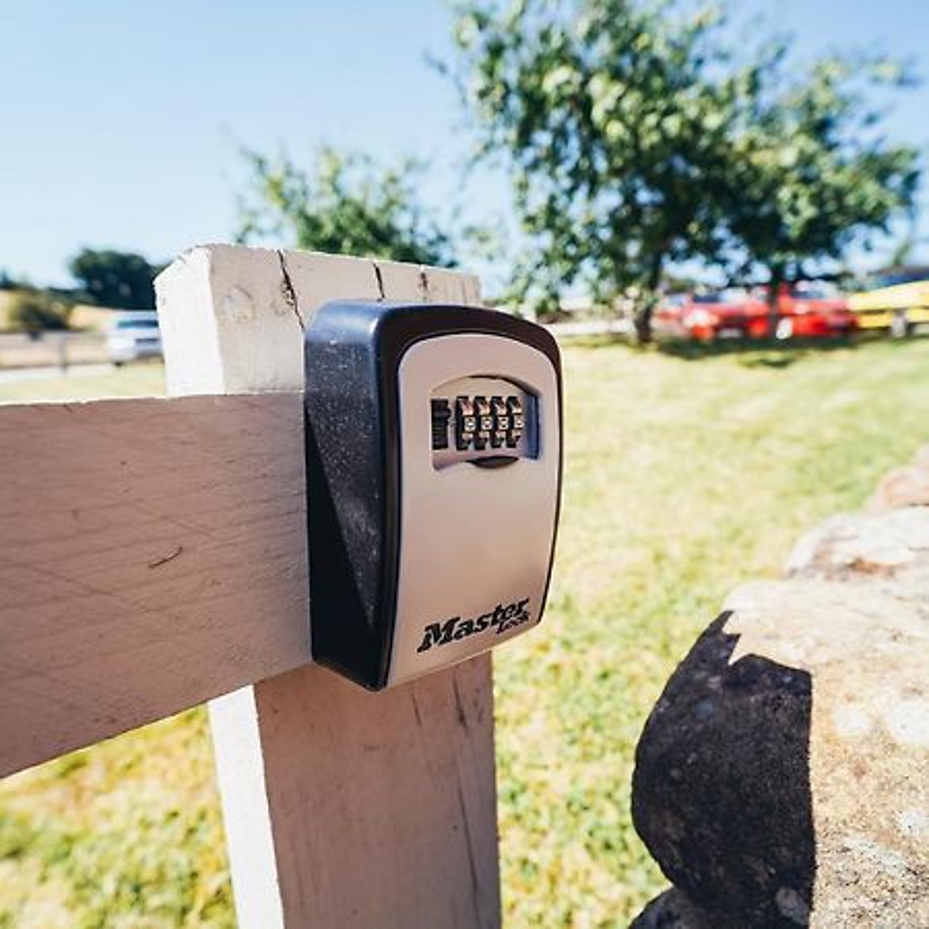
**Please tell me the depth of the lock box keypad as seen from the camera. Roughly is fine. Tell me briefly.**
Maybe 297 millimeters.

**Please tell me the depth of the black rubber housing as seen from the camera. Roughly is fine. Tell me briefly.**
Maybe 270 millimeters.

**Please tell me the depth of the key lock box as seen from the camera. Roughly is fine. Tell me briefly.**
Maybe 277 millimeters.

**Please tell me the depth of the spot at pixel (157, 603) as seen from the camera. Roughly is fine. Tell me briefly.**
Maybe 266 millimeters.

